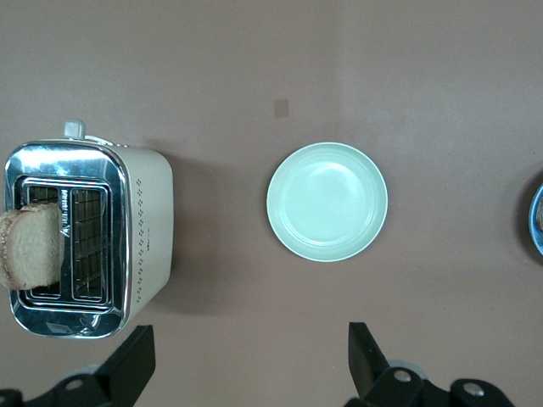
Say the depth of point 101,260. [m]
around 0.402 m
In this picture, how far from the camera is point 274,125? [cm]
around 55.0 cm
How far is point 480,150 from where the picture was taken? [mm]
around 549 mm
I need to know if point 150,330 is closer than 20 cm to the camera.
yes
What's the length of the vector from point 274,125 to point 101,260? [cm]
around 32.9 cm
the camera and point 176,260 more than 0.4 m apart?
yes
